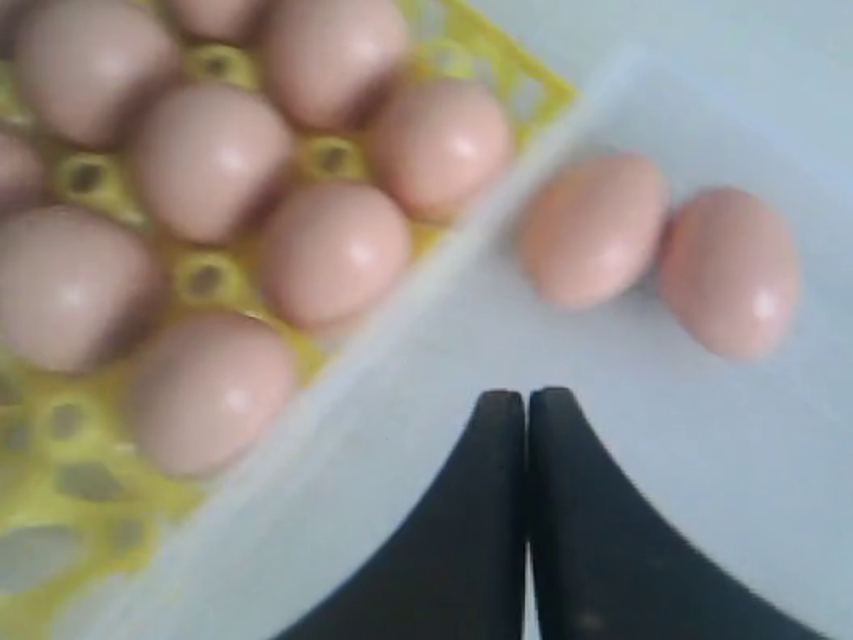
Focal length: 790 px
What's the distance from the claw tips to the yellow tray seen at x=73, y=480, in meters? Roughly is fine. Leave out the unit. 0.16
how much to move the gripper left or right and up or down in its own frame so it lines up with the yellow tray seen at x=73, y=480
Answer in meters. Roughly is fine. 0.12 to the left, 0.07 down
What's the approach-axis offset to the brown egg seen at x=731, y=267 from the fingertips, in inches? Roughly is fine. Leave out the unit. 5
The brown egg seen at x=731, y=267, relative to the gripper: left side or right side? right
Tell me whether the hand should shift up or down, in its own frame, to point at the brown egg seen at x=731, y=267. down
